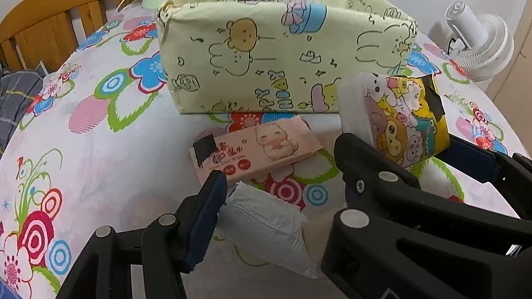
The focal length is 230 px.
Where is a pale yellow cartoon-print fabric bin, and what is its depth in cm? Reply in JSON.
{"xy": [282, 55], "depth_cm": 15.6}
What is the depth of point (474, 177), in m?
0.102
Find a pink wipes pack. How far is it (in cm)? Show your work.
Location: (255, 149)
Edge pixels: (194, 166), (317, 138)
Size in the image = √((317 − 194)² + (166 − 138)²) = 126 px
Physical size ≈ 9.5 cm
Distance from the camera = focal length × physical size / size in the image = 230 × 9.5 / 126 = 17.3 cm
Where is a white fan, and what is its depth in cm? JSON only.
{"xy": [478, 43], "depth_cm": 55.0}
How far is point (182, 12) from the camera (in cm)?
12.3
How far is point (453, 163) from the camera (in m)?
0.117
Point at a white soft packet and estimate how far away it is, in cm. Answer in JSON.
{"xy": [271, 228], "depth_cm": 9.5}
